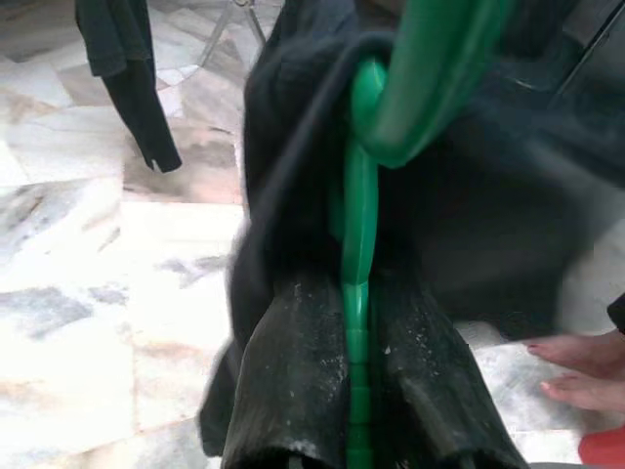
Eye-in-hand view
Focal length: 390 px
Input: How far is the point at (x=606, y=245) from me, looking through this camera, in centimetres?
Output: about 11.3 centimetres
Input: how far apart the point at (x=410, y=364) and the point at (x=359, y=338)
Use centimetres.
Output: about 1.2 centimetres
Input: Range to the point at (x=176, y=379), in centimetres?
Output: about 78.6 centimetres
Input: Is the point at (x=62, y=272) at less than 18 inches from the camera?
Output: nope
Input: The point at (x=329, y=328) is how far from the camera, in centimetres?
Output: about 6.3 centimetres
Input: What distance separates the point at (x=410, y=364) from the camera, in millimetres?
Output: about 56 millimetres
